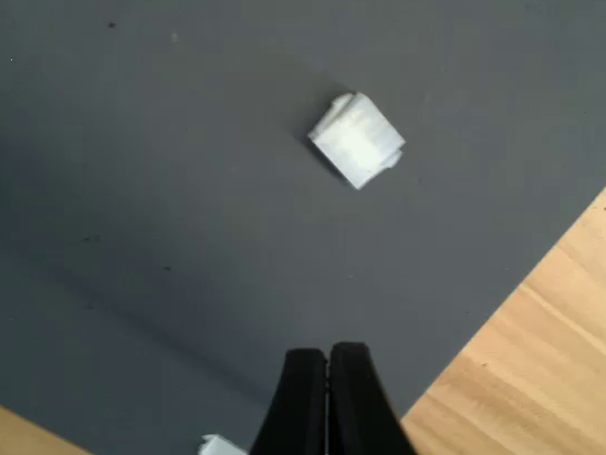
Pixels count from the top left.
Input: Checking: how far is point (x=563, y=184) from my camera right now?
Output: Roughly 26.8 centimetres.
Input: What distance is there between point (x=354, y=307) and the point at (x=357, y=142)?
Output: That's roughly 7.0 centimetres.
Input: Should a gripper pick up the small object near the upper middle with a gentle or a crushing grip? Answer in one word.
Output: Gentle
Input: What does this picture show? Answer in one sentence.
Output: A black two-fingered gripper points at a dark grey surface holding a small white blocky object, with another white object partly visible at the bottom edge and light wood at the corners.
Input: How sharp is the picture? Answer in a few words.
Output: Slightly blurry and soft
